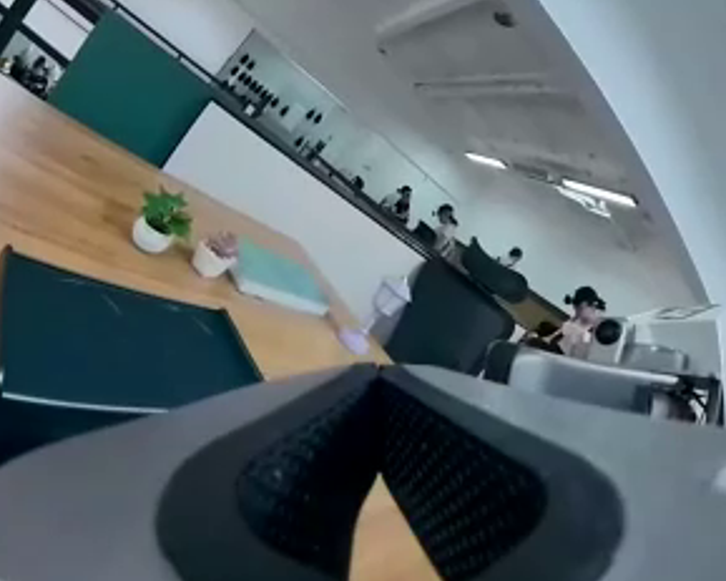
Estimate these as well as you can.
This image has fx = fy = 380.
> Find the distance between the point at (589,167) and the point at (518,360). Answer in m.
About 5.322 m.
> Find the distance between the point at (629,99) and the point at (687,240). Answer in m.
About 1.302 m.
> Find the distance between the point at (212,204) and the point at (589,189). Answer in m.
About 4.705 m.
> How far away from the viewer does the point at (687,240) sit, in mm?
Around 2192 mm.
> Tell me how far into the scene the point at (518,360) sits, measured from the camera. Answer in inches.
Around 6.2 in.
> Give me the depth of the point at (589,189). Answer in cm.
I'd estimate 421.4 cm.
